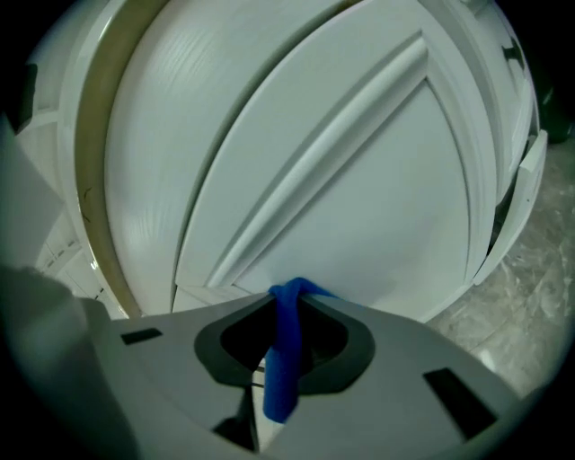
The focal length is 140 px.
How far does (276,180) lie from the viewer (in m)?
0.064

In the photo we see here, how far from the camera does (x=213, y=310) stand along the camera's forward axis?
6.7cm

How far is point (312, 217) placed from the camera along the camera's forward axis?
2.99 inches

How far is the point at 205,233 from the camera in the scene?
3.15 inches

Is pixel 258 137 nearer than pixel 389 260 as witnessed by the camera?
Yes

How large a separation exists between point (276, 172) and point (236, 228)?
0.041 m

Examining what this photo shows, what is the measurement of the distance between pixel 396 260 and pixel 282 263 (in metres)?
0.098

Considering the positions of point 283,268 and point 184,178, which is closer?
point 184,178

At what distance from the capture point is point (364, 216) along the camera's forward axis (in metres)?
0.076

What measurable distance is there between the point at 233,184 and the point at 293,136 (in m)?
0.037

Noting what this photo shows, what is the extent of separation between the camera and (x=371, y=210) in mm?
73

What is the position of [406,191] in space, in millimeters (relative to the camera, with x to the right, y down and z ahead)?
(72, -22, 66)

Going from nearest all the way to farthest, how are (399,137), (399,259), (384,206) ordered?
(399,137) → (384,206) → (399,259)

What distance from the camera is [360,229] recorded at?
8.0 centimetres

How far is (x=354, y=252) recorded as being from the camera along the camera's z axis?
0.297 ft

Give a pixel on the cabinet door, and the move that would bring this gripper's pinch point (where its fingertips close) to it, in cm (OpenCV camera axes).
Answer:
(359, 181), offset (4.4, -7.8, -4.2)

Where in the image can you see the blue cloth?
[285,360]

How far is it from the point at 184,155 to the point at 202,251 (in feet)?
0.211

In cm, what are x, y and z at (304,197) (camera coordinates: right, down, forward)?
(0.8, -1.6, 6.9)
